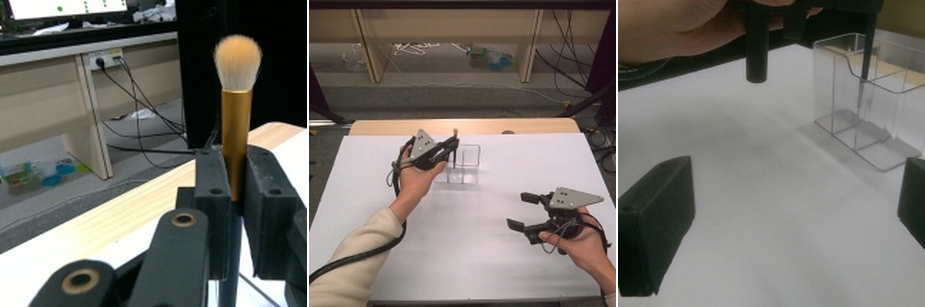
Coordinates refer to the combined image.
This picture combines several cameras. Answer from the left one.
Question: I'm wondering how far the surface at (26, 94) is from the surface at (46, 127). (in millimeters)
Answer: 167 mm

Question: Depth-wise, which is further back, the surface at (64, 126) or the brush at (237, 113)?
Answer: the surface at (64, 126)

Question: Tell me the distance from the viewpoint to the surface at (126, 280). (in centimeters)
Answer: 6.5 cm

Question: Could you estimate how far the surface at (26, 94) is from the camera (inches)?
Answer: 55.4 in

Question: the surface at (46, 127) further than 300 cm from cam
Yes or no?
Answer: no

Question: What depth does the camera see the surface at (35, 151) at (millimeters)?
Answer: 2176 mm

